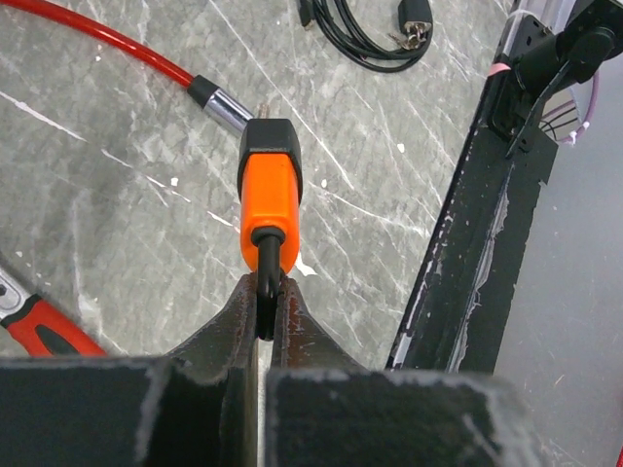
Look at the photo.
What distance separates the surface at (129, 324) from the surface at (49, 251)? No need to be exact. Use a full sentence.
The surface at (129, 324) and the surface at (49, 251) sit about 82 millimetres from each other.
hey which is further back, the surface at (597, 228) or the surface at (335, 438)
Use a full sentence.
As for the surface at (597, 228) and the surface at (335, 438), the farther away is the surface at (597, 228).
which is deeper the surface at (382, 439) or the surface at (49, 251)
Use a full sentence.
In terms of distance to the camera, between the surface at (382, 439) and the surface at (49, 251) the larger belongs to the surface at (49, 251).
